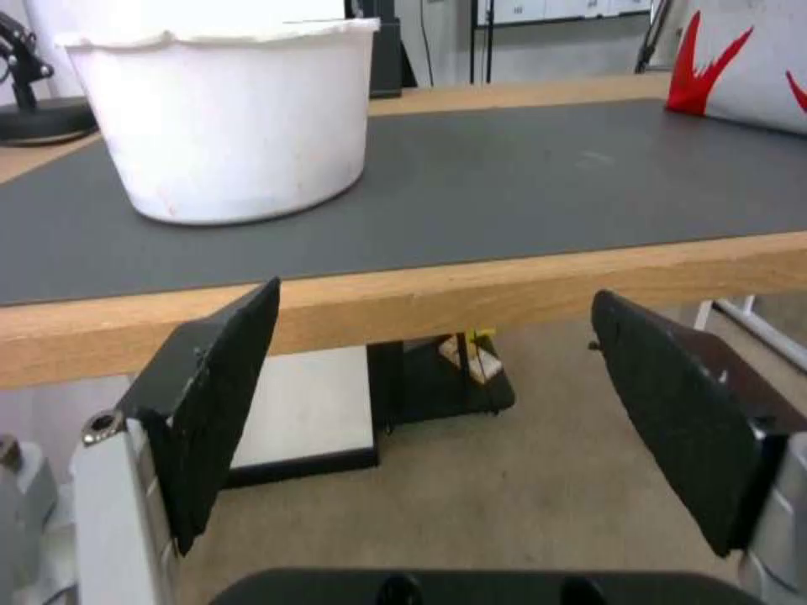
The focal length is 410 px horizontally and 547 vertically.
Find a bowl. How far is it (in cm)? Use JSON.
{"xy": [224, 117], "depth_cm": 25.1}
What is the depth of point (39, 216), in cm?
32.2
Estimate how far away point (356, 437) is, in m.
1.173
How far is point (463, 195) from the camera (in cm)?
32.5
